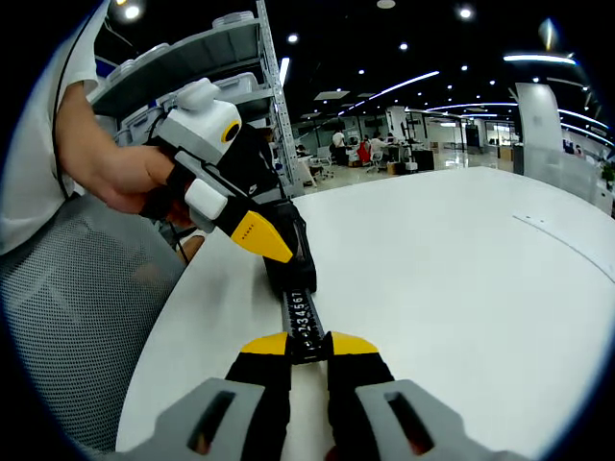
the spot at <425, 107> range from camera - 4.667 m.
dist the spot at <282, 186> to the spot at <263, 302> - 0.915 m.
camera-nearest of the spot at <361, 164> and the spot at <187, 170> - The spot at <187, 170>.
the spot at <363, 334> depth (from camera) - 0.138 m.
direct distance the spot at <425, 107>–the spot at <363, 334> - 7.103 m.
